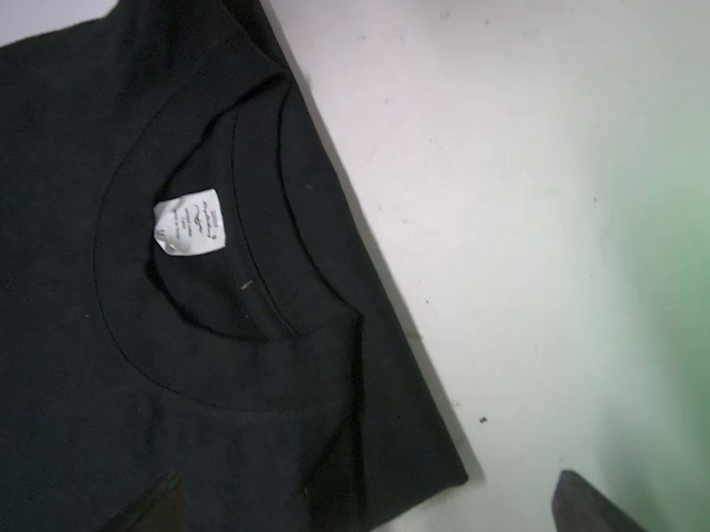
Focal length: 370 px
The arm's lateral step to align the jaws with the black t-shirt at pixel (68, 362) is 130 millimetres to the left.
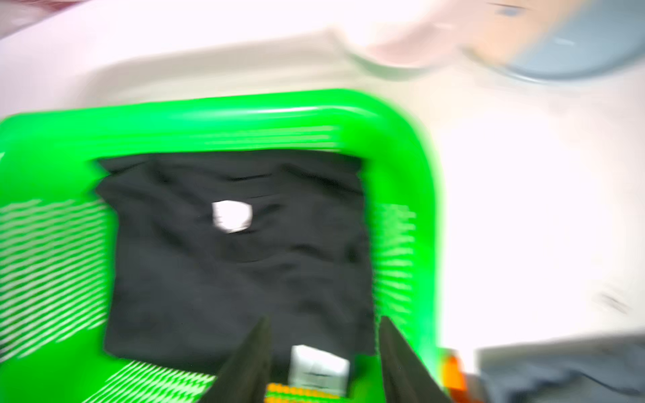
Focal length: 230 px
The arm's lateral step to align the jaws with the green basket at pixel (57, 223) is 258 millimetres to the left.
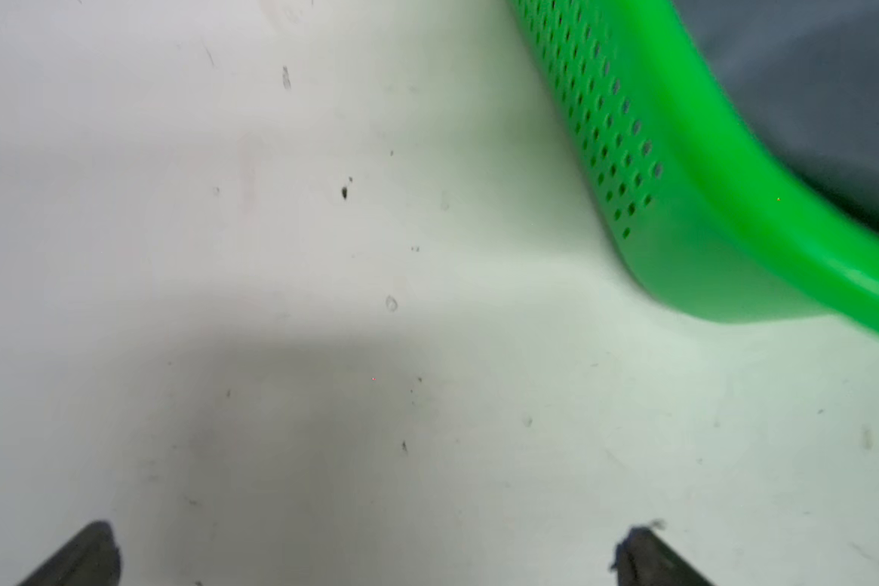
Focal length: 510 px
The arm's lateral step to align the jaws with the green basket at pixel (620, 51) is 59 millimetres to the right.
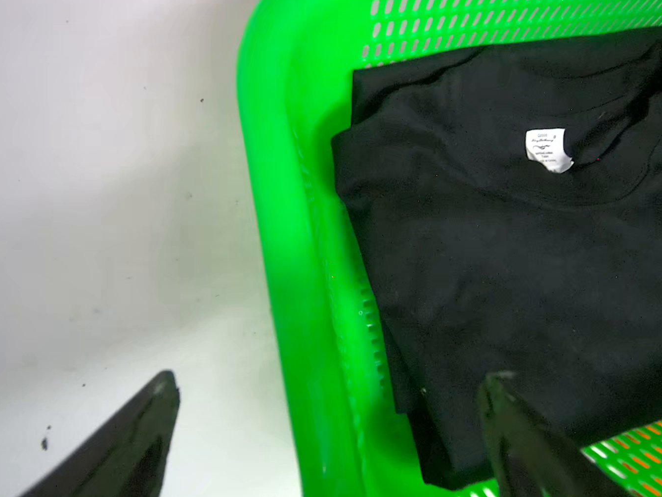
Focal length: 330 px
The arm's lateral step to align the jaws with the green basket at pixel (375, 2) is 19 millimetres to the right.
